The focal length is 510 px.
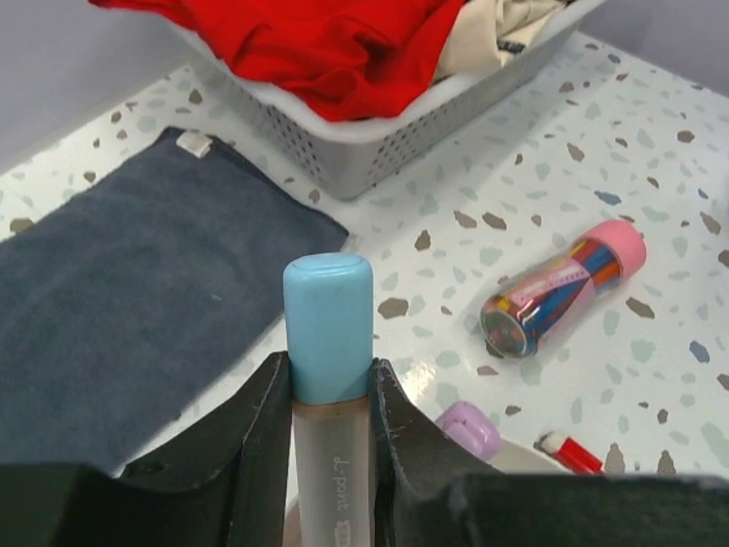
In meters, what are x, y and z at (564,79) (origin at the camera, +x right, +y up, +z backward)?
(0.194, 0.188, -0.493)

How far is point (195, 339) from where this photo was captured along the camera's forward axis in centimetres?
30.5

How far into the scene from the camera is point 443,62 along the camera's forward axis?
0.306 m

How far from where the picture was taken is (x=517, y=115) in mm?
458

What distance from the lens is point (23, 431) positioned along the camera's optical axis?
0.267m

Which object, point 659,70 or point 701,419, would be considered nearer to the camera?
point 701,419

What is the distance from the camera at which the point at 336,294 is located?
123 mm

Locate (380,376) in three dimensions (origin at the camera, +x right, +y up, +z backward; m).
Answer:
(0.004, -0.025, -0.123)

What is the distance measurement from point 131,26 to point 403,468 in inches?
18.77

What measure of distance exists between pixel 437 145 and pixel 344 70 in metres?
0.175

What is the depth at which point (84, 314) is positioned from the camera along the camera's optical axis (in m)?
0.307

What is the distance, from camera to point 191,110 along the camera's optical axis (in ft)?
1.412

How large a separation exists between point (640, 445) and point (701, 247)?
0.586 ft

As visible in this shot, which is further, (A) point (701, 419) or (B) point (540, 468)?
(A) point (701, 419)

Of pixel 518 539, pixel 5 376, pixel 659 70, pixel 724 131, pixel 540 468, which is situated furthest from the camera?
pixel 659 70

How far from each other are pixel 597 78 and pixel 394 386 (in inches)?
19.38

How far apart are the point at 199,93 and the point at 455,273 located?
0.275 m

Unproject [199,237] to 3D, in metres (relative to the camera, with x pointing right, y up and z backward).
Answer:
(-0.114, 0.025, -0.346)

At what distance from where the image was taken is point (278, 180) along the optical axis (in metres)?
0.395

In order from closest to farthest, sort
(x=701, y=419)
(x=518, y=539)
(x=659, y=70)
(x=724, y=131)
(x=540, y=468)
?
(x=518, y=539) < (x=540, y=468) < (x=701, y=419) < (x=724, y=131) < (x=659, y=70)

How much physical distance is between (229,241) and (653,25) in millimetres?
514

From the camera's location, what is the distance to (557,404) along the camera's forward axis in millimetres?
310

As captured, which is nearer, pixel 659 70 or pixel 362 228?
pixel 362 228
